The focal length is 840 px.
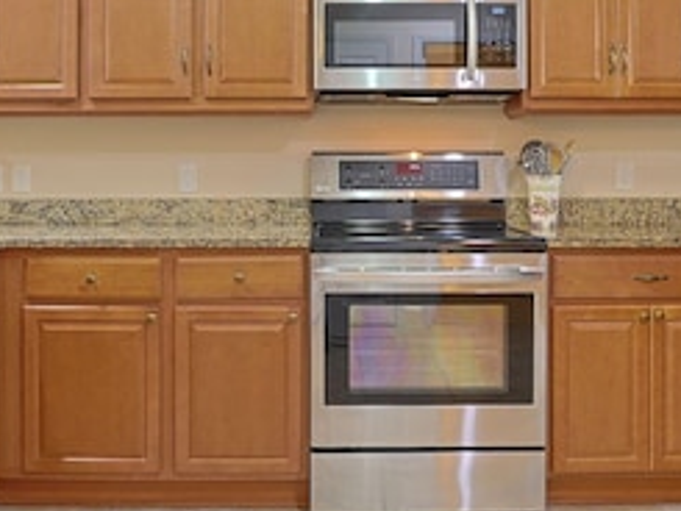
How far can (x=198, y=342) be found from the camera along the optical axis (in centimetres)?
293

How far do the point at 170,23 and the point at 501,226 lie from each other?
1.51m

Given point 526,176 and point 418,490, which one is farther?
point 526,176

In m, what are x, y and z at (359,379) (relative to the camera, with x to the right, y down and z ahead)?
(0.07, 0.42, 2.91)

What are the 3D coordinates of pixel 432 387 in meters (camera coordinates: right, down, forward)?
(0.31, 0.45, 2.91)

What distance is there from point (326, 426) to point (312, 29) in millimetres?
1428

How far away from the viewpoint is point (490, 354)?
2.91 meters

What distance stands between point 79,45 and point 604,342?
7.20 ft

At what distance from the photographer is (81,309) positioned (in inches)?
115

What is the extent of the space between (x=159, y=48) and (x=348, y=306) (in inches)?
47.3

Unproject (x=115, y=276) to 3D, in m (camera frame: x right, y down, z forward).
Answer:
(-0.78, 0.07, 2.91)

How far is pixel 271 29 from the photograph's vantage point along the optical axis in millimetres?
3088

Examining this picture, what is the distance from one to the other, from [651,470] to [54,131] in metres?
2.65

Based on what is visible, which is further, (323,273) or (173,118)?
(173,118)

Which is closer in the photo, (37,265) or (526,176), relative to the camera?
(37,265)

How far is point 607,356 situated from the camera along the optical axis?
296cm

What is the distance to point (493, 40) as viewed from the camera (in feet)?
10.0

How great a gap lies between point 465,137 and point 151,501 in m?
1.85

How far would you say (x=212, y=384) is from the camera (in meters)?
2.94

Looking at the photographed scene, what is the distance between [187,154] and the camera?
11.4 feet

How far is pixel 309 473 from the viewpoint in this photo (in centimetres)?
292
